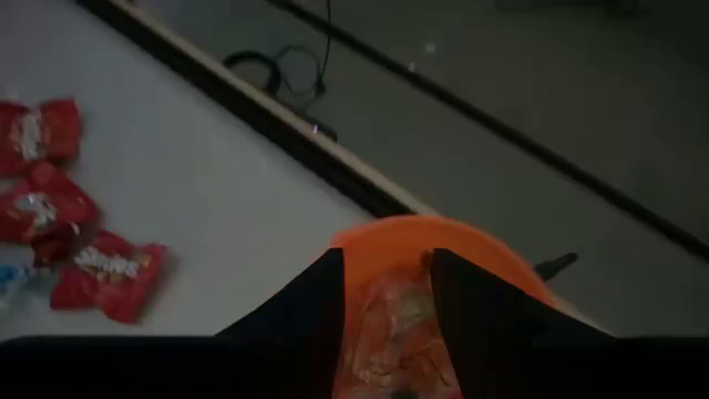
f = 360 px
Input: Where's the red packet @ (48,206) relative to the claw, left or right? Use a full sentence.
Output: In this image, the red packet @ (48,206) sits on the gripper's left.
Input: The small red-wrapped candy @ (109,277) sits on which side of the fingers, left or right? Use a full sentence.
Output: Horizontally, the small red-wrapped candy @ (109,277) is offset from the gripper to the left.
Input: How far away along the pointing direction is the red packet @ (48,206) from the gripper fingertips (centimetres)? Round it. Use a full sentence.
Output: In the pointing direction, the distance still to close between the jaws and the red packet @ (48,206) is 18 cm.
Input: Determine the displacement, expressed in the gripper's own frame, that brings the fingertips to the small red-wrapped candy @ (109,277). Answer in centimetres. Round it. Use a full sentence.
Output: In the end effector's own frame, reaching the small red-wrapped candy @ (109,277) takes a move of 20 cm left, 9 cm down and 14 cm forward.
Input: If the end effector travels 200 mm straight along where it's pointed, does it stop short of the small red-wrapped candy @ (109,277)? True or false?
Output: False.
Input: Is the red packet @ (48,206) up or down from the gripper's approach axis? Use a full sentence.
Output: In the end effector's frame, pointing straight at the red packet @ (48,206) requires the gripper to move down.
